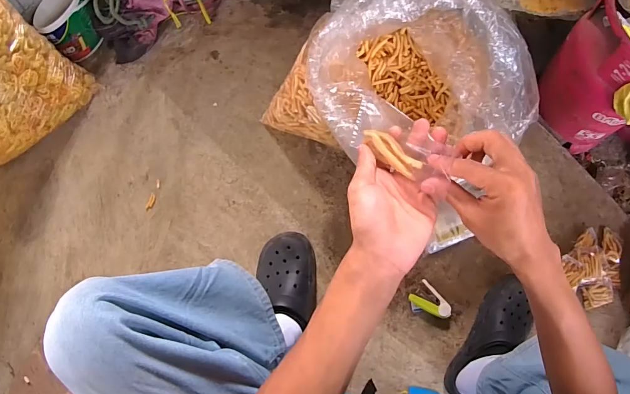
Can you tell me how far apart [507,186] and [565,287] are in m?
0.13

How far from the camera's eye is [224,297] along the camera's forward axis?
524 millimetres

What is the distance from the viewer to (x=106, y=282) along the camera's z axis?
0.35 meters

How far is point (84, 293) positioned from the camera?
303mm

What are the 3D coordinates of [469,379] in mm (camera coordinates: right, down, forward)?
(269, 338, 599)

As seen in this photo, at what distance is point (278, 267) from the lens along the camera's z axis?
2.317 ft

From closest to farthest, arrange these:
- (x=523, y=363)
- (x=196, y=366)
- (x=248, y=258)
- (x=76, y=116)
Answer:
(x=196, y=366) < (x=523, y=363) < (x=248, y=258) < (x=76, y=116)

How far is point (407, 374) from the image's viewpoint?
69.9cm

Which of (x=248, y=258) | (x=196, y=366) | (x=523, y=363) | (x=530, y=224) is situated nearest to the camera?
(x=530, y=224)

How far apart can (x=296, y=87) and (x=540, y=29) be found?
2.024ft

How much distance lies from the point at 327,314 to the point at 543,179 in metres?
0.66

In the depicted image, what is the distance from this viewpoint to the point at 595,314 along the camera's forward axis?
66.8cm

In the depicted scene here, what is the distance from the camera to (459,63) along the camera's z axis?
1.899 feet

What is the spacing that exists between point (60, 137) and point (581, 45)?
126.7 centimetres

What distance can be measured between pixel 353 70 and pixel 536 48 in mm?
538

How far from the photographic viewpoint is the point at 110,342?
28.8 centimetres

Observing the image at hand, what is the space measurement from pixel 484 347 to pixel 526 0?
667 millimetres

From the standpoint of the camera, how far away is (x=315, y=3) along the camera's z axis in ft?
3.04

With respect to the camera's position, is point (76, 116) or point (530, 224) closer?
point (530, 224)

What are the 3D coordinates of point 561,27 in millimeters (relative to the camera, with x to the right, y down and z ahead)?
(648, -440, 787)

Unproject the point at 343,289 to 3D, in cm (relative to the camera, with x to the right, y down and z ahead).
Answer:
(2.5, 8.3, 33.9)
